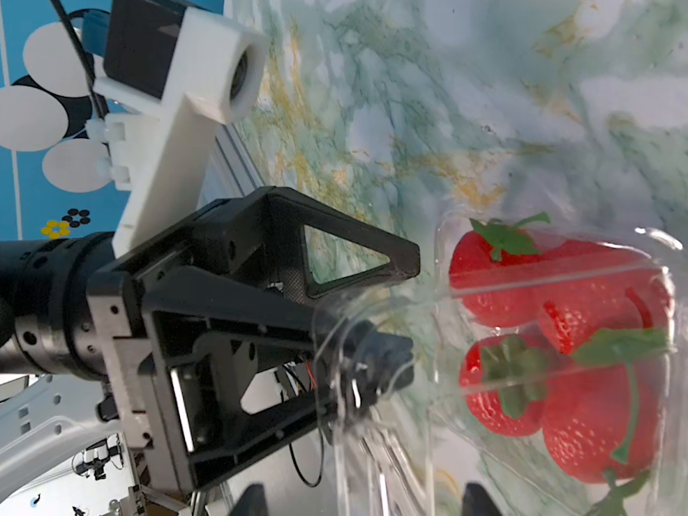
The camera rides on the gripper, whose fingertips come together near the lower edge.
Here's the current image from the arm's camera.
Q: Fingertips: closer than 19 centimetres to the red strawberry near <587, 408>? True or false?
A: true
